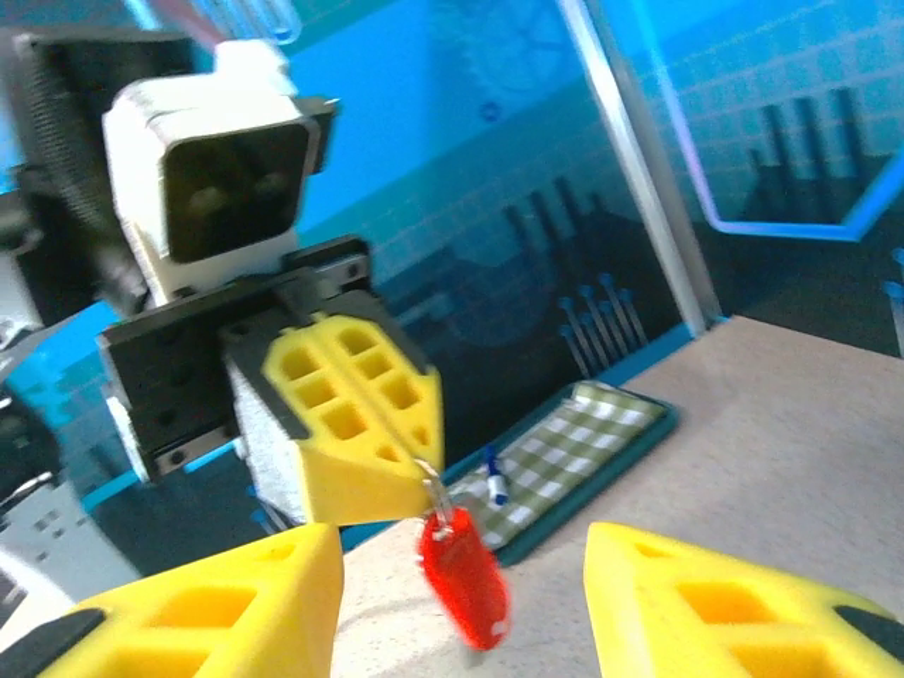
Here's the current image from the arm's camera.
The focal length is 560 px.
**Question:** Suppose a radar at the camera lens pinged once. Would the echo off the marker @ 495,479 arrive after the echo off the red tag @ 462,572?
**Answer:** yes

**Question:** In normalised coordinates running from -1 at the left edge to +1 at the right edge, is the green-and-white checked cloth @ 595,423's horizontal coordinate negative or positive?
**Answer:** positive

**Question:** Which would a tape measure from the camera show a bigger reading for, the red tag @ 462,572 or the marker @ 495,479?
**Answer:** the marker

